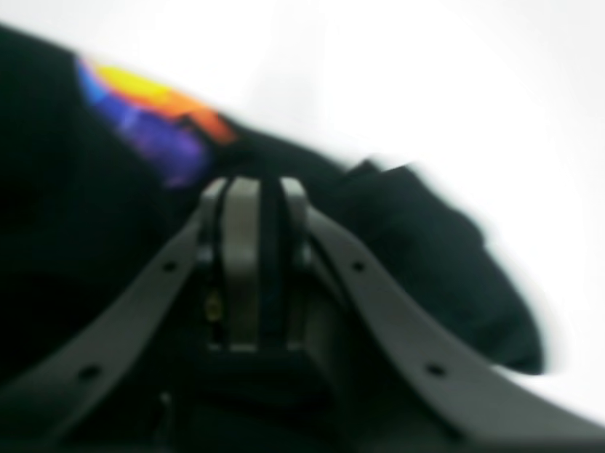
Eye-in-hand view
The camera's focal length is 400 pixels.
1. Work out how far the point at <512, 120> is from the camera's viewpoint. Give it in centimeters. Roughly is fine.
30 centimeters
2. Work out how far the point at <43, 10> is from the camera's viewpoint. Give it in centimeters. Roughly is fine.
22 centimeters
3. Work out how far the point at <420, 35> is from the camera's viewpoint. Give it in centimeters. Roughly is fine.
29 centimeters
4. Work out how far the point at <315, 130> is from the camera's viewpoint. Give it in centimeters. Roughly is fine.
26 centimeters
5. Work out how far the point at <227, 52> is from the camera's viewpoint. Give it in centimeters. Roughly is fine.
25 centimeters
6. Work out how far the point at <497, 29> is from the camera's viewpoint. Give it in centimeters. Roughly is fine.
31 centimeters
